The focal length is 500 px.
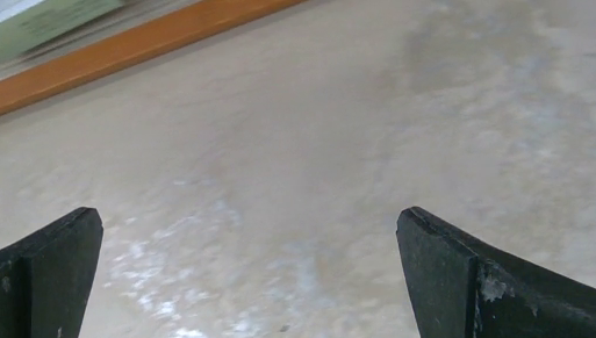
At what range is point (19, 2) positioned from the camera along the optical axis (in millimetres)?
287

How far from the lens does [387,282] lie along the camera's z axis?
10.32 inches

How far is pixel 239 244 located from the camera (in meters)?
0.283

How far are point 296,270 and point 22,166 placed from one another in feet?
0.666

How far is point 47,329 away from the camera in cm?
10.7

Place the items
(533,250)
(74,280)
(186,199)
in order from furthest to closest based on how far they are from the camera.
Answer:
(186,199) > (533,250) > (74,280)

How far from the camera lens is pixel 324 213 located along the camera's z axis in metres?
0.277

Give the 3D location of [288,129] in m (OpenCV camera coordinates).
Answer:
(-0.006, -0.023, 0.293)

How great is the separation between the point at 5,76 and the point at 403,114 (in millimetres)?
267

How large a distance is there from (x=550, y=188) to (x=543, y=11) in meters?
0.097

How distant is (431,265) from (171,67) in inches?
9.51

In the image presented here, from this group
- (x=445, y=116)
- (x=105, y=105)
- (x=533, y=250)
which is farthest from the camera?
(x=105, y=105)

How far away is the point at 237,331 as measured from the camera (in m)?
0.272

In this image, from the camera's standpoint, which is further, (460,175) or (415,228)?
(460,175)

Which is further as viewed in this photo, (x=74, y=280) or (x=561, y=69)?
(x=561, y=69)

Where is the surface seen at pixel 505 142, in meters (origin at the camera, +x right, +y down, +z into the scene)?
(0.106, -0.014, 0.266)

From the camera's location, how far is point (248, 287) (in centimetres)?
27.6

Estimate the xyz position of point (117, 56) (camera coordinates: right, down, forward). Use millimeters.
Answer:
(-113, -70, 304)

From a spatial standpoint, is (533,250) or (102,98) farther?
(102,98)

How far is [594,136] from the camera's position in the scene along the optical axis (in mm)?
258

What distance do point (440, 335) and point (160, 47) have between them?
0.797 ft

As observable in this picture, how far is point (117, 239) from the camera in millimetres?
299

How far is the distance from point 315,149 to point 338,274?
70mm
